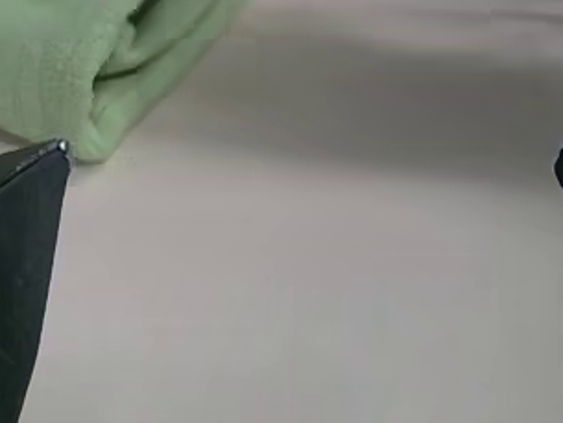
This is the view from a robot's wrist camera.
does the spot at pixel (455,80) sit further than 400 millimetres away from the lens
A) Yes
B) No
B)

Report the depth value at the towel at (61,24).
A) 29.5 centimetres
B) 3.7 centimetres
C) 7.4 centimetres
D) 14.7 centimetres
A)

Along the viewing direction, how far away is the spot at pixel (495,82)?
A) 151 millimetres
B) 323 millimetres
B)

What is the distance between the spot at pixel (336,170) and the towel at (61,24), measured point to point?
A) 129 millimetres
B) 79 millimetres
A)

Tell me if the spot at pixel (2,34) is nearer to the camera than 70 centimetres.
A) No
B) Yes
B)

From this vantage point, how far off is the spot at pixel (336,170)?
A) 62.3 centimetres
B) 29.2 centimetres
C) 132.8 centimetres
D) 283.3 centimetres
B)

